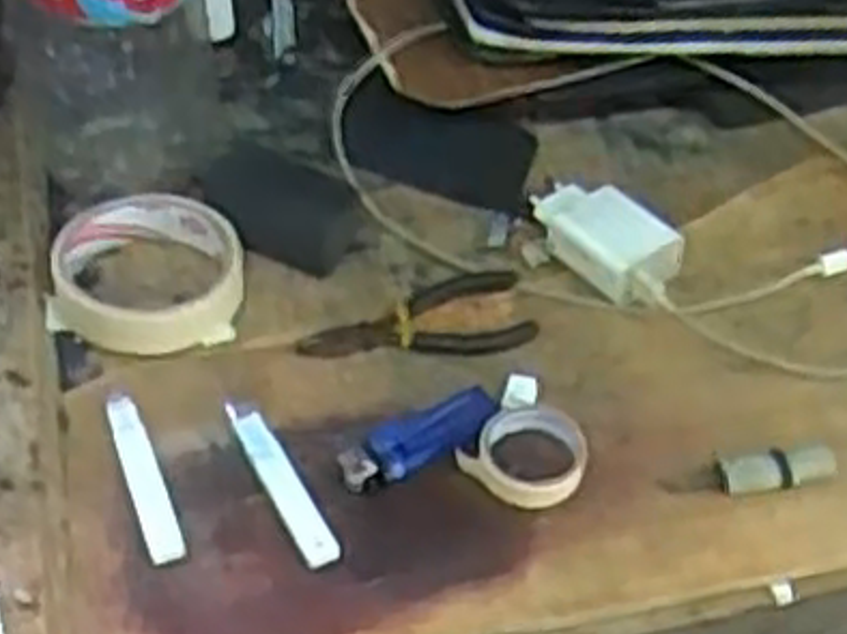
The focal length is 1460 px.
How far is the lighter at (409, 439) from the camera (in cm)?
67.9
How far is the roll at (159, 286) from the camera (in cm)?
71.7
